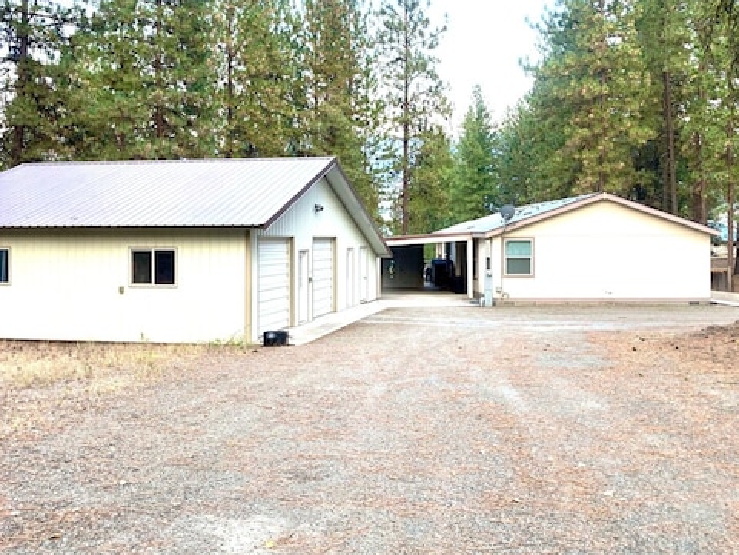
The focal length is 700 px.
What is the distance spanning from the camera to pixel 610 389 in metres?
7.83

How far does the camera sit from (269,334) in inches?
482

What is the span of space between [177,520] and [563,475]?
2526 mm

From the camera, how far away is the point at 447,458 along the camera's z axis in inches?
206

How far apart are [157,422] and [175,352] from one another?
4.97 metres

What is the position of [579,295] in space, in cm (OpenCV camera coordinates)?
(623, 54, 2102)

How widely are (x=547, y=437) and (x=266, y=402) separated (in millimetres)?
2948

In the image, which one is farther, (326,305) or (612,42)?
(612,42)

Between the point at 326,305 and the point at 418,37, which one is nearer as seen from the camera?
the point at 326,305

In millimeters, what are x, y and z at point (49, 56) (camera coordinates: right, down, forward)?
(-9997, -6920, 21581)

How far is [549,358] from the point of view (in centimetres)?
1014

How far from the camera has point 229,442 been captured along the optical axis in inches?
226

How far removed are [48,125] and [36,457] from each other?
18.6 metres

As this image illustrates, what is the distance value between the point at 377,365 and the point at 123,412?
3934mm

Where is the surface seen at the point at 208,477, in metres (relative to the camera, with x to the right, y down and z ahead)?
(-1.10, 1.35, 4.81)

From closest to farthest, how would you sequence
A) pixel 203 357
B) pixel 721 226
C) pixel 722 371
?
pixel 722 371
pixel 203 357
pixel 721 226

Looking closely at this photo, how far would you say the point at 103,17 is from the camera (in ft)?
72.5

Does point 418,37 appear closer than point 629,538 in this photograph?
No

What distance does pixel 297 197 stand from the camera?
44.0 ft

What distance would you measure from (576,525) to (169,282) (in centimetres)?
1044

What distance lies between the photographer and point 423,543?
3.72 m

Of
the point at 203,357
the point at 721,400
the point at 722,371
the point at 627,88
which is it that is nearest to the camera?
the point at 721,400

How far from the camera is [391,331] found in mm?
14195
